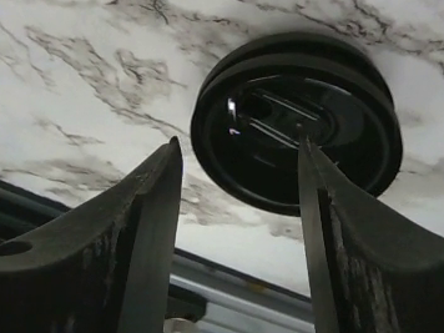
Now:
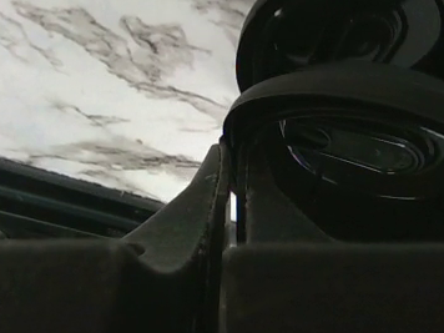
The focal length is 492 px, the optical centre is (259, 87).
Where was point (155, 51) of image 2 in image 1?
[139, 82]
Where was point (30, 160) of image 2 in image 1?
[1, 173]
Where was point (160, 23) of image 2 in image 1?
[148, 58]
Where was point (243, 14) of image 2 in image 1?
[217, 59]
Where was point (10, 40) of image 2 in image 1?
[14, 59]
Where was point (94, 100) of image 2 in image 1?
[76, 120]
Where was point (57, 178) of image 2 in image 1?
[22, 195]
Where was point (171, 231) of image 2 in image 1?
on the gripper
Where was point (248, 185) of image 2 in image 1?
on the gripper
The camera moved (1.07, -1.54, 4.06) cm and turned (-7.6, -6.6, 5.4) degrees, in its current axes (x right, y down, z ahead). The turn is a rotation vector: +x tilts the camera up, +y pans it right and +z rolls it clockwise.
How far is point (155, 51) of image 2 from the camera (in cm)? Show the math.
Same point in image 1: (139, 82)
Lens distortion: small
Without the rotation = (139, 82) rotated by (7.6, 6.6, -5.4) degrees = (194, 26)
Disparity in x = 194 - 155 = 39 px
Pixels from centre = 194 - 259 = -65 px
Depth = (focal length × move right - pixels from centre × move ahead) / disparity = (492 × 1.07 - (-65) × 4.06) / 39 = (526.44 - (-263.9)) / 39 = 790.34 / 39 = 20.3 cm
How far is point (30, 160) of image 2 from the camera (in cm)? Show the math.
Same point in image 1: (1, 173)
Lens distortion: small
Without the rotation = (1, 173) rotated by (7.6, 6.6, -5.4) degrees = (78, 124)
Disparity in x = 78 - 30 = 48 px
Pixels from centre = 78 - 259 = -181 px
Depth = (focal length × move right - pixels from centre × move ahead) / disparity = (492 × 1.07 - (-181) × 4.06) / 48 = (526.44 - (-734.86)) / 48 = 1261.3 / 48 = 26.3 cm
